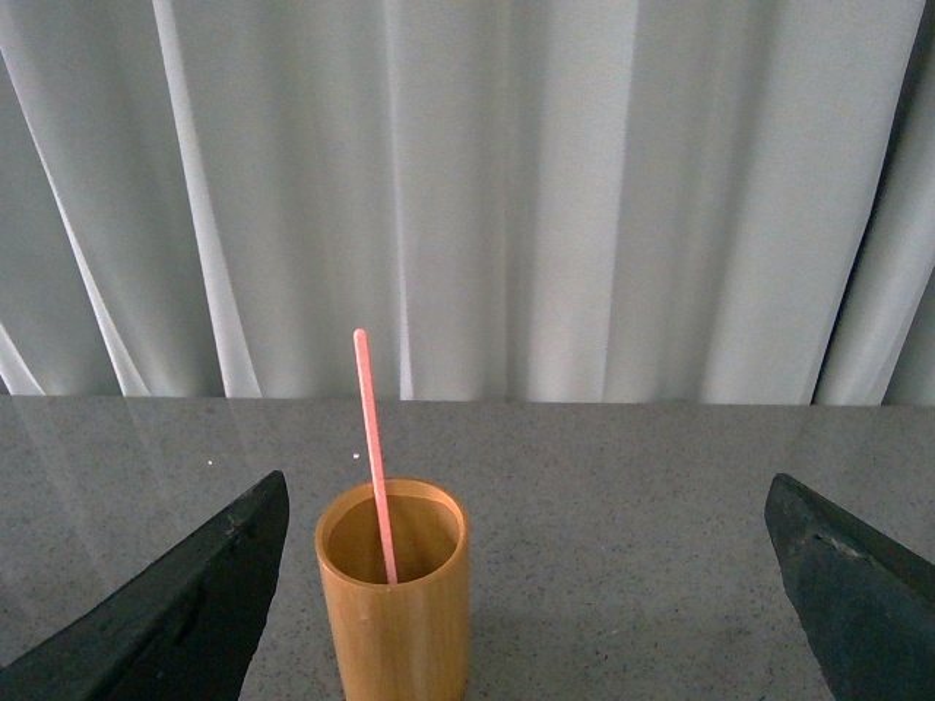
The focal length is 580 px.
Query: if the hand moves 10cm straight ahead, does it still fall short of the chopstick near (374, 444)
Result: yes
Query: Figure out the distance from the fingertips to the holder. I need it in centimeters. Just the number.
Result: 20.4
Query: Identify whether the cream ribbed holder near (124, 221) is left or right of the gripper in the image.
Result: no cream ribbed holder in view
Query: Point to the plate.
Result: plate not visible
